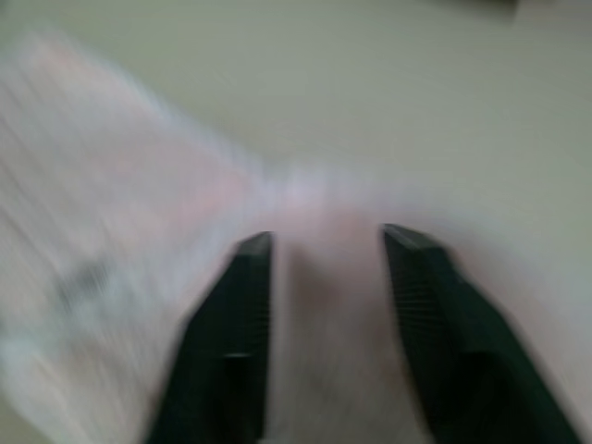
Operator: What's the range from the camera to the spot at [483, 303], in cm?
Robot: 6.7 centimetres
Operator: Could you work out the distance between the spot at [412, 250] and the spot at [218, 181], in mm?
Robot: 95 millimetres
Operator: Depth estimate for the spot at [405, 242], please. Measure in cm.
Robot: 8.5 centimetres
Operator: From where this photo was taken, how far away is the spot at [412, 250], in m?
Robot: 0.080 metres
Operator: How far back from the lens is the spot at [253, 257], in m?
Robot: 0.079 metres
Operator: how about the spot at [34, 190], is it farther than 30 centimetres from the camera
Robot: No
